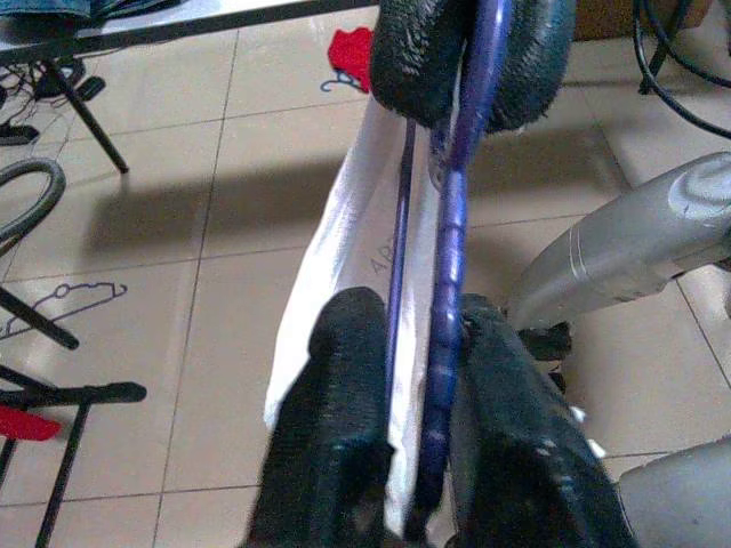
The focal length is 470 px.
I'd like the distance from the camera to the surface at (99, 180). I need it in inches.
53.1
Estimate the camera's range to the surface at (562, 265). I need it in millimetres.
504
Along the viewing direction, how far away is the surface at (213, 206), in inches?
48.8
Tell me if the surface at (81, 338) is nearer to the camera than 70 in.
yes
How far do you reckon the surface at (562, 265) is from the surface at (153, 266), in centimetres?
100.1
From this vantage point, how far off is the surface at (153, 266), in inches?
45.8
